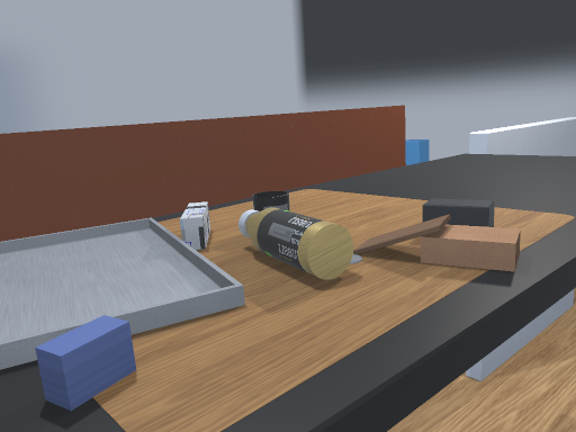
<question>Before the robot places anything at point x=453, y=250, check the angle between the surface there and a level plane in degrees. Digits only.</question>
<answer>90</answer>
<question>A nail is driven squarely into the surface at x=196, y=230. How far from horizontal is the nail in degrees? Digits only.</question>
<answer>0</answer>
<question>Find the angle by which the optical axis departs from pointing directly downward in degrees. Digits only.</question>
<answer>78</answer>
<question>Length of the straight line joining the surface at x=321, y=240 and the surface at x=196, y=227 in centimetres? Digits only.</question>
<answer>17.4</answer>
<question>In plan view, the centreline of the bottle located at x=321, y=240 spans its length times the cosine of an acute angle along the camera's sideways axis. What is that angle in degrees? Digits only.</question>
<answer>58</answer>
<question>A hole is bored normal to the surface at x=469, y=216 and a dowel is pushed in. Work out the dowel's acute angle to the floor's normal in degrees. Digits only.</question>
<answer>90</answer>
